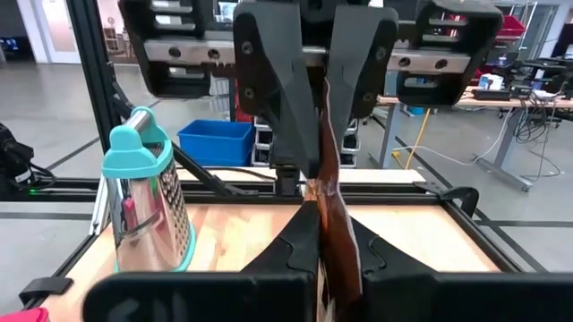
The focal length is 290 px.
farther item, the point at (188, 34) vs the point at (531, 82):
the point at (531, 82)
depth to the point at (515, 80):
2.48 m
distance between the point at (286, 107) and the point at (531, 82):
3.26 m
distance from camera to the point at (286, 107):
0.11 m
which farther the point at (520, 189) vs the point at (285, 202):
the point at (520, 189)
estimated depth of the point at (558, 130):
3.93 m
